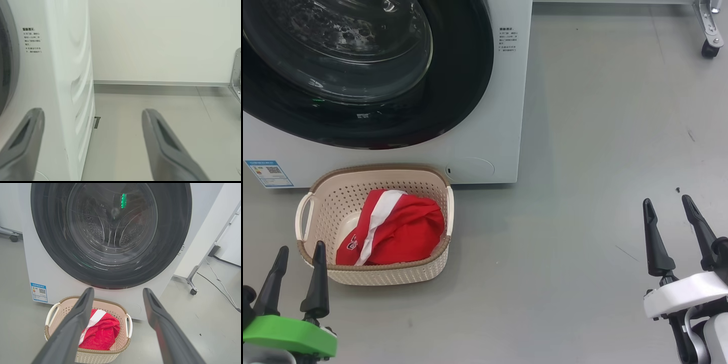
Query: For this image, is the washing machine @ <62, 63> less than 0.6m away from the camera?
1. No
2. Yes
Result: 2.
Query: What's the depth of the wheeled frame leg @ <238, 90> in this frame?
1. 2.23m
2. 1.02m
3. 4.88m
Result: 2.
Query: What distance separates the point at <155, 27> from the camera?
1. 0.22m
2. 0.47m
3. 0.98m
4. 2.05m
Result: 3.
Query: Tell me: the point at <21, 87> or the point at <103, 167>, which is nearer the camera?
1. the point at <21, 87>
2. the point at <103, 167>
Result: 1.
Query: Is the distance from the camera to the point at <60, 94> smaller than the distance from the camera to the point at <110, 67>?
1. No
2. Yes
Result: 2.
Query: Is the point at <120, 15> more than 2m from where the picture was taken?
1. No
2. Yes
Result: 1.
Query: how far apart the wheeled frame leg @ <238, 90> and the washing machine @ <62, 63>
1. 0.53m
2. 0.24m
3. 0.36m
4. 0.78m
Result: 4.
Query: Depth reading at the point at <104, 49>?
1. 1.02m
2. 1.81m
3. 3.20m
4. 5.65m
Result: 1.
